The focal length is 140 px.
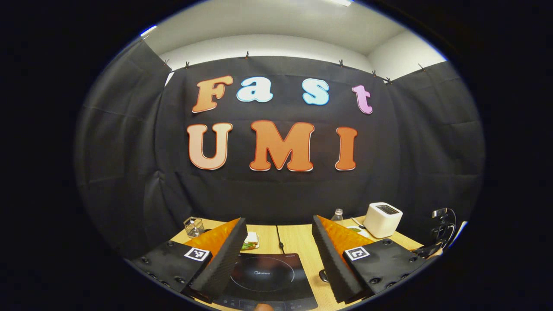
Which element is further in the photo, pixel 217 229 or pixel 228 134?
pixel 228 134

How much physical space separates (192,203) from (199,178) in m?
0.225

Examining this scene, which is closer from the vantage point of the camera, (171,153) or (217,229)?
(217,229)

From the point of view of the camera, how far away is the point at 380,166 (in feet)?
2.550

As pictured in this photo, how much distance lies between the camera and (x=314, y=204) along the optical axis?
75.7 centimetres

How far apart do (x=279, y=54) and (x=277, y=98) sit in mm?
524

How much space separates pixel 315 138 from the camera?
74.6 cm

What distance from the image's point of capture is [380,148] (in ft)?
2.546

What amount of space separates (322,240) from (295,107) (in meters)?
0.776

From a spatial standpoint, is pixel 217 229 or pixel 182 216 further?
pixel 182 216

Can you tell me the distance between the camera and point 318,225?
0.375 ft

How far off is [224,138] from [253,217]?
558 mm

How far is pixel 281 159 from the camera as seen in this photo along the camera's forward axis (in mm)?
735

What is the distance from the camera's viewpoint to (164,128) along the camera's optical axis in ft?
2.283

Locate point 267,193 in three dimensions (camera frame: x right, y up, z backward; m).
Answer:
(-0.045, -0.228, -0.743)

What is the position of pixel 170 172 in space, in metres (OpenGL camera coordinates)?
(-0.704, -0.116, -0.722)

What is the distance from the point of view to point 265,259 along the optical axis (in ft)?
1.159

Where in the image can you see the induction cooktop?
(268, 276)
